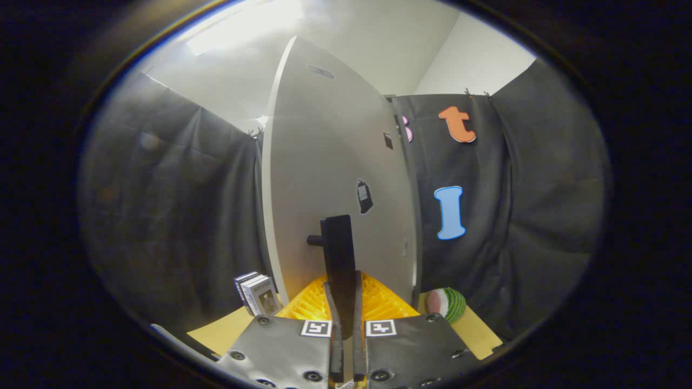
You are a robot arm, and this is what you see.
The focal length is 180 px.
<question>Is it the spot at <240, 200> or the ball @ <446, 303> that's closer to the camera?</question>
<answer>The ball @ <446, 303></answer>
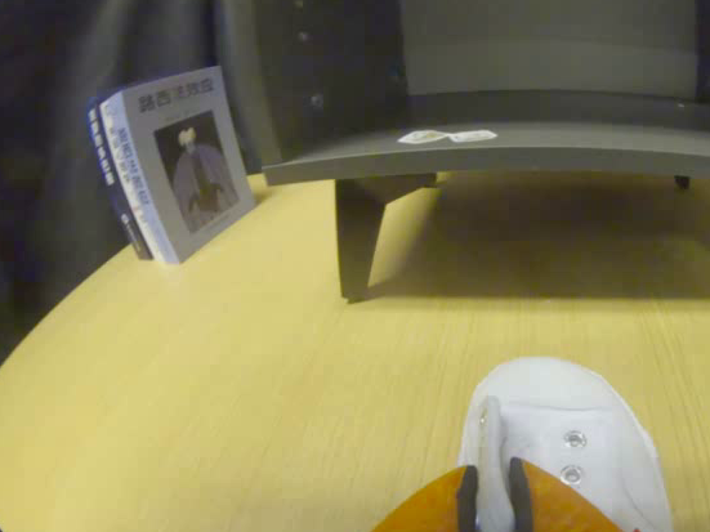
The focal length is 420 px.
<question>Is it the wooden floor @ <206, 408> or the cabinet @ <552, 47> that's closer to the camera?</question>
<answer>The wooden floor</answer>
